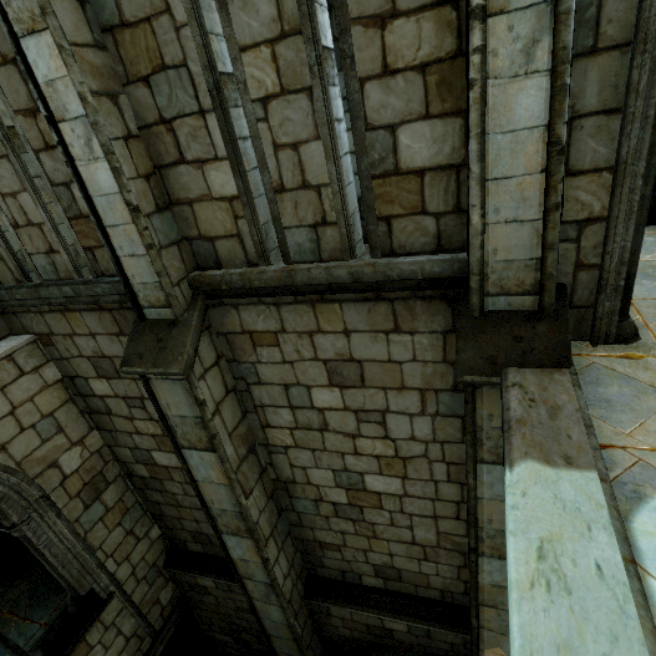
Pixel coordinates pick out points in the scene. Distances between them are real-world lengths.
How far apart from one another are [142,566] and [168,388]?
17.3 ft

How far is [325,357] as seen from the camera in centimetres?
464

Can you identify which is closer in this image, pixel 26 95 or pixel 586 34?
pixel 586 34

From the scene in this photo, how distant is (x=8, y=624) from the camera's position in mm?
7940

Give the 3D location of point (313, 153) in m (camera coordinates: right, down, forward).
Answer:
(-0.12, -1.54, 3.64)

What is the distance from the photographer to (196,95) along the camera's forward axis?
12.3 ft

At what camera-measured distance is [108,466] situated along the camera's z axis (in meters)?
7.27

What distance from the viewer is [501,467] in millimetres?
3619

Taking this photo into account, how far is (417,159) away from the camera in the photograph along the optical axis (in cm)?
335

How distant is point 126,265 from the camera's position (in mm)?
4471

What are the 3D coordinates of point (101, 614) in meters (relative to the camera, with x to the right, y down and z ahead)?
(-3.93, 5.02, 7.02)

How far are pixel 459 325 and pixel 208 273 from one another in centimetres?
279

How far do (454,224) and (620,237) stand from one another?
49.4 inches

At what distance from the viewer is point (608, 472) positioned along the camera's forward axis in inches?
85.6

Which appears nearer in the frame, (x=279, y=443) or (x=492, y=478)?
(x=492, y=478)

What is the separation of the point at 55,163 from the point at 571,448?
18.4ft

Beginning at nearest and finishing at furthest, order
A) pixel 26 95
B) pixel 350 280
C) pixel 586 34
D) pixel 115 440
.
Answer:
1. pixel 586 34
2. pixel 350 280
3. pixel 26 95
4. pixel 115 440

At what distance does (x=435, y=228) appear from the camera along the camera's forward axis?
3567 mm

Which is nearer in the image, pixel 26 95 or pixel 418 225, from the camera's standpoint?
pixel 418 225

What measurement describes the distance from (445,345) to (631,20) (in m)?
2.71

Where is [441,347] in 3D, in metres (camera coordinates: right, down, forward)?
(1.19, 0.22, 4.07)

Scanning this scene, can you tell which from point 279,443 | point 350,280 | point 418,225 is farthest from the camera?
point 279,443

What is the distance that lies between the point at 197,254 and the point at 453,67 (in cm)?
308
